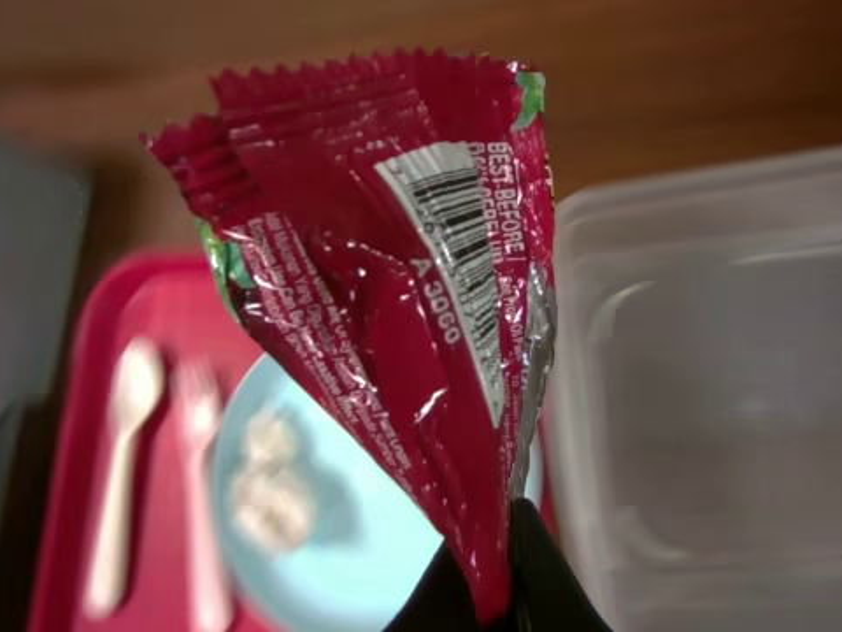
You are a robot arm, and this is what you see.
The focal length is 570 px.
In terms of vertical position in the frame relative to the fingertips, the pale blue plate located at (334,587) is further down.
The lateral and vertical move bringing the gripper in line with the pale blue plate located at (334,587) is 9.2 centimeters left and 19.6 centimeters down.
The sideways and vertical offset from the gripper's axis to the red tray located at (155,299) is 22.7 centimeters left and 7.4 centimeters down.
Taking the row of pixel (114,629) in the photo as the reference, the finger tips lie above it.
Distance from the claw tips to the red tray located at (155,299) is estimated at 35.9 centimeters.
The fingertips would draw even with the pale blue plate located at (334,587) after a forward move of 15.0 centimeters.
